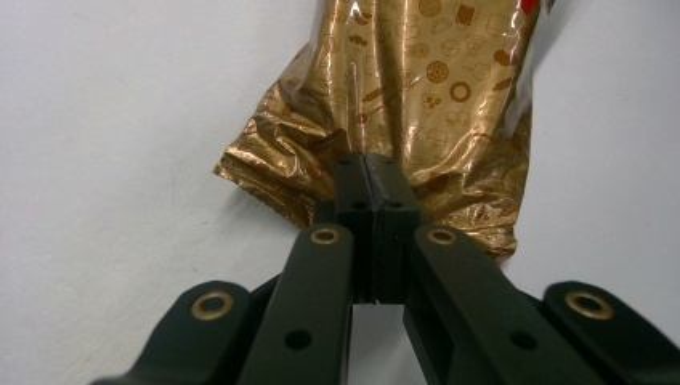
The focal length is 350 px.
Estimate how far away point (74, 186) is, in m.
0.12
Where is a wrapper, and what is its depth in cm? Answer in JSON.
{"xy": [404, 84], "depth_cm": 10.4}
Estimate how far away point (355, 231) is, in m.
0.08
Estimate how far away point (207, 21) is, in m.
0.16
